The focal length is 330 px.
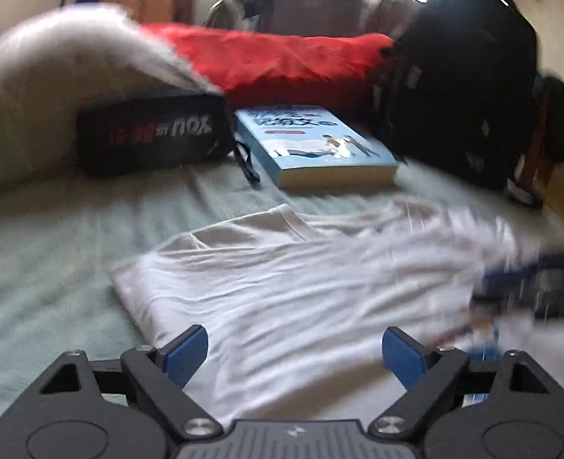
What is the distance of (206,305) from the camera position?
210 millimetres

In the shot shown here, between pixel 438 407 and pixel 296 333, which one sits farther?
pixel 296 333

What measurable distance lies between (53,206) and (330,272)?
0.29m

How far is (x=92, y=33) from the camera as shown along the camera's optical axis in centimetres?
38.0

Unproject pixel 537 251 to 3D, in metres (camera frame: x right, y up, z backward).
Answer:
(0.380, -0.025, -0.376)

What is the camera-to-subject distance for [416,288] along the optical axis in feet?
0.81

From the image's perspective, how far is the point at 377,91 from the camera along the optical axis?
632 millimetres

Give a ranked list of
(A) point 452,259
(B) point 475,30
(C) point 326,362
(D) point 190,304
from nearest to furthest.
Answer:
(C) point 326,362, (D) point 190,304, (A) point 452,259, (B) point 475,30

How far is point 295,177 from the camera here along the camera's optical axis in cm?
38.3

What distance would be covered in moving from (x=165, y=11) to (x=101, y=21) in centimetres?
108.3

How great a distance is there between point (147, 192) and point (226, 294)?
0.586 feet

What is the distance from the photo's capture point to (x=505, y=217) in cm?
44.4

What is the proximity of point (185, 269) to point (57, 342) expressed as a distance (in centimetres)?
11.2

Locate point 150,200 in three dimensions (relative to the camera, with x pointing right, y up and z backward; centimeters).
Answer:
(-13.8, 3.2, -32.3)

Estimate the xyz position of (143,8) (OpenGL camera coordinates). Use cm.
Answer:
(-65.2, 104.3, -117.1)

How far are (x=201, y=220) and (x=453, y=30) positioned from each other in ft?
1.89

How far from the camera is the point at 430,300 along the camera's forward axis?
0.24 m

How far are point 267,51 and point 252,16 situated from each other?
1.08 metres

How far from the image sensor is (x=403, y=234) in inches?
12.61

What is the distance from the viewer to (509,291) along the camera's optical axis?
192mm

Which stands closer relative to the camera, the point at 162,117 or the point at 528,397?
the point at 528,397

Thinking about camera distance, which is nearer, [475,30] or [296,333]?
[296,333]

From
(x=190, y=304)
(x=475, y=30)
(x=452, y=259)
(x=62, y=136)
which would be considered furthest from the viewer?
(x=475, y=30)
